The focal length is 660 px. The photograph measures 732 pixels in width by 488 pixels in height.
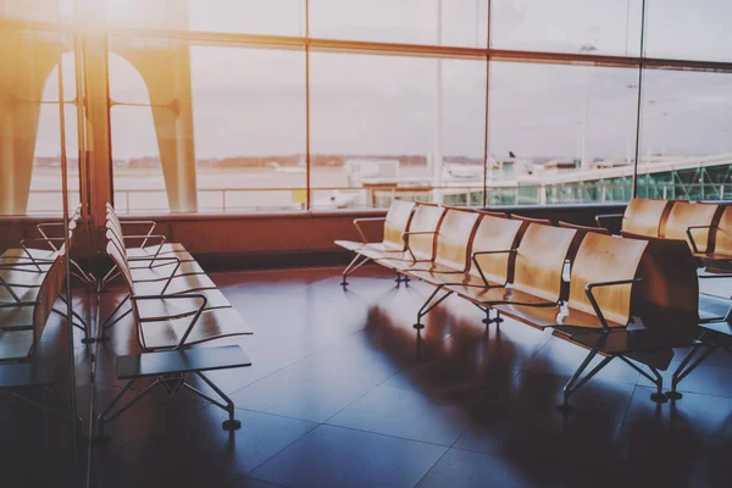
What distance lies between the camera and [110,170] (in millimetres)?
7457

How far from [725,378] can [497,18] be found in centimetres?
637

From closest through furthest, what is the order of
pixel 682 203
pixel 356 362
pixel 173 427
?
pixel 173 427, pixel 356 362, pixel 682 203

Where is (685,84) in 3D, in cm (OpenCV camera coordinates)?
(502, -251, 1041)

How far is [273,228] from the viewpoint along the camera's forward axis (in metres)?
8.09

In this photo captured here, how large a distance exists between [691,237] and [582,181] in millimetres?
4061

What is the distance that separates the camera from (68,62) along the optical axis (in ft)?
10.6

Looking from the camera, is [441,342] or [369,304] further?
[369,304]

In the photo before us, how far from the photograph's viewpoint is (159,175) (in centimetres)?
806

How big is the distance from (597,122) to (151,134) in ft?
22.3

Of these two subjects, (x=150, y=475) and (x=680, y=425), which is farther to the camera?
(x=680, y=425)

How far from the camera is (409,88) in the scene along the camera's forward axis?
10156 millimetres

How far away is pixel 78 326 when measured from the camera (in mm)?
4555

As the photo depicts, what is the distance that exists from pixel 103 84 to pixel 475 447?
6.15 m

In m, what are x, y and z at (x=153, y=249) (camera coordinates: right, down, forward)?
(-1.92, 0.05, 5.97)

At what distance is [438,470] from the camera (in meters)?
2.73

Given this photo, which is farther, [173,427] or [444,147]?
[444,147]

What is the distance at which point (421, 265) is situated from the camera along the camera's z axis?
562 cm

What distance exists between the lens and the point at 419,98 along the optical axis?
419 inches

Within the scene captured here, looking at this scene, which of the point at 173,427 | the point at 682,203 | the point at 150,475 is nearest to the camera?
the point at 150,475

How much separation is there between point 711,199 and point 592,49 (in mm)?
3573

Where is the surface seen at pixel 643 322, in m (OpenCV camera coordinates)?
(1.59, 0.45, 3.78)

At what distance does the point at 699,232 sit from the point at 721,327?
348 cm
